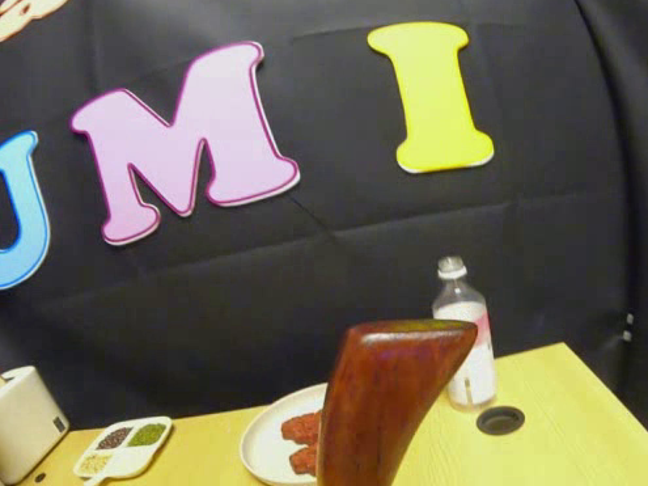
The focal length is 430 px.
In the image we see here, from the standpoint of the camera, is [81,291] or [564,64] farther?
[81,291]

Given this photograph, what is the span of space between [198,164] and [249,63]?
208 millimetres

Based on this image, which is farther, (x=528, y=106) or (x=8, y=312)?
(x=8, y=312)

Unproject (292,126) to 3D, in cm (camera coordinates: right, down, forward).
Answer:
(-5.1, -21.1, 64.2)

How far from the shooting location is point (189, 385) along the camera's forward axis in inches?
27.84

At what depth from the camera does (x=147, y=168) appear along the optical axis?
66.1 cm

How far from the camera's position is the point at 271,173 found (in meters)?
0.653

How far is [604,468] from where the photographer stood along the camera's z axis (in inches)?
10.22

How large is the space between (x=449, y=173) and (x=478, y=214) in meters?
0.088

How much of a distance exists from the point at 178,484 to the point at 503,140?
2.438 feet

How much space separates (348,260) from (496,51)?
1.593 ft

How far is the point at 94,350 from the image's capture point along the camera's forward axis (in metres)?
0.705

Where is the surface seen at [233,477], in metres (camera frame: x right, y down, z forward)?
(-0.114, 0.305, 0.413)

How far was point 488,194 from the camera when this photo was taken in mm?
641

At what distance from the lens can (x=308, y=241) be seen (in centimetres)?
66.4

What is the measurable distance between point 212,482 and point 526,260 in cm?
61.4

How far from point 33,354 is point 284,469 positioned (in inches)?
25.98

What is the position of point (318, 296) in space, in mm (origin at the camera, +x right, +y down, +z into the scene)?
(-9, 98, 675)

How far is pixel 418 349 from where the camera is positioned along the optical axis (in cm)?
8.3

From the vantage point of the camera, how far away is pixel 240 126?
0.646m
